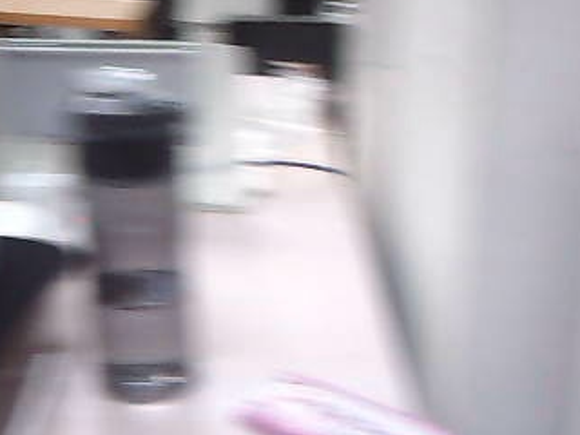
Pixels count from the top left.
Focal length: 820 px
distance from camera to pixel (107, 417): 503 millimetres
pixel (341, 405) distance from lens: 511 millimetres
pixel (280, 408) distance from pixel (156, 334): 88 millimetres
